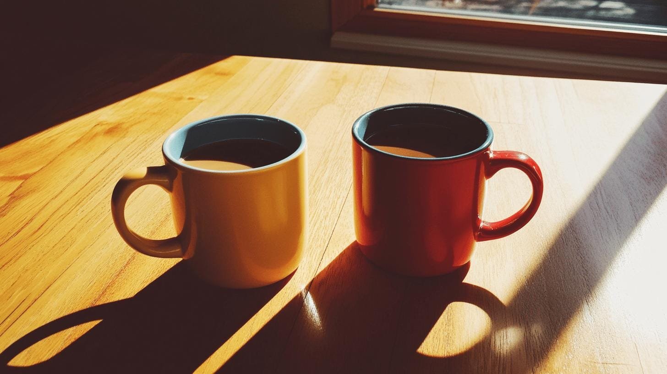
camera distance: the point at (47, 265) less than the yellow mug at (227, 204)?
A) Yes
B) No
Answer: B
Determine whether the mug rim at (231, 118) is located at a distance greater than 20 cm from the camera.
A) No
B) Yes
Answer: B
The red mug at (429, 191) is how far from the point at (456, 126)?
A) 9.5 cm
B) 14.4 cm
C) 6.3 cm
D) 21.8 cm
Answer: C
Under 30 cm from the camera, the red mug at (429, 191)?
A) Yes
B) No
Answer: B
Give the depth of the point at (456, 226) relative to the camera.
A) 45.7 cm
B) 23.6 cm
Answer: A
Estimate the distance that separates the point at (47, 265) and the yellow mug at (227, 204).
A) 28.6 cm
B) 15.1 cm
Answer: B
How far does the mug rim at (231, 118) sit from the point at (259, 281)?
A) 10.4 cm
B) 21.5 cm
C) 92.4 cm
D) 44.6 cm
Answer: A
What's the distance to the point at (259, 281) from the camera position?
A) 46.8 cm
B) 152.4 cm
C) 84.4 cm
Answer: A
